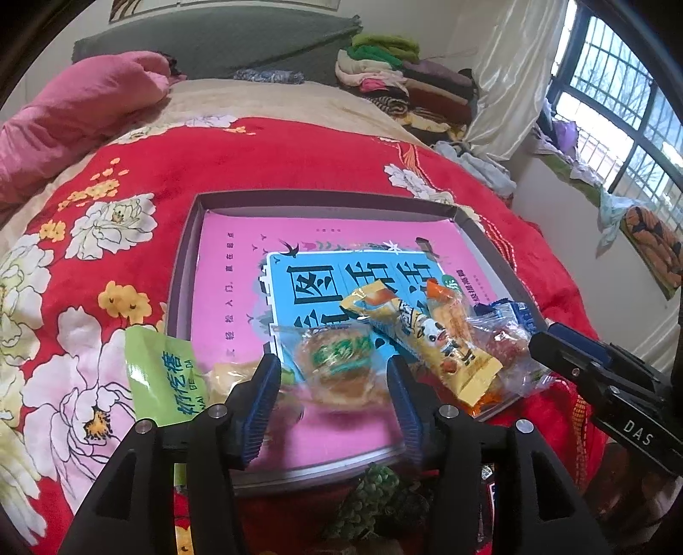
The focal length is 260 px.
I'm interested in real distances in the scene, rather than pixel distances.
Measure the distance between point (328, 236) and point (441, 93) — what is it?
1.751 metres

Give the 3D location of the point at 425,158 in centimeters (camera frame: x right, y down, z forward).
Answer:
(20.1, -30.0, 51.3)

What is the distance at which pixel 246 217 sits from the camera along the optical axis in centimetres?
22.9

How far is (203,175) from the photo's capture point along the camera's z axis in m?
0.272

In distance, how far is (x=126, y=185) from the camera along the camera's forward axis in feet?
0.723

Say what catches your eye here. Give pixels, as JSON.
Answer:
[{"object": "blurred clear cake packet", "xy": [337, 372]}]

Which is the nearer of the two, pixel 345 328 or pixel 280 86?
pixel 345 328

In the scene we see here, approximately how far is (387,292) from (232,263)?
0.120m

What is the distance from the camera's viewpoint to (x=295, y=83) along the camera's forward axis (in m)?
1.180

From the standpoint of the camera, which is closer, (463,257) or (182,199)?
(182,199)

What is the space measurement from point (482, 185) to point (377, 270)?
0.452 m

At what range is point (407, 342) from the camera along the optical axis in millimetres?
151

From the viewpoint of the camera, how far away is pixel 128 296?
0.444ft

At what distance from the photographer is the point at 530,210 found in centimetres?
132.4

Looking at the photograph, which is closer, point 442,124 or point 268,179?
point 268,179

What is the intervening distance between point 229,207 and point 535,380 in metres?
0.286

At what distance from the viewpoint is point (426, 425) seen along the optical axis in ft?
0.235

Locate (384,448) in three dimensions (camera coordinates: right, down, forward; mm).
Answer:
(28, 92, 134)
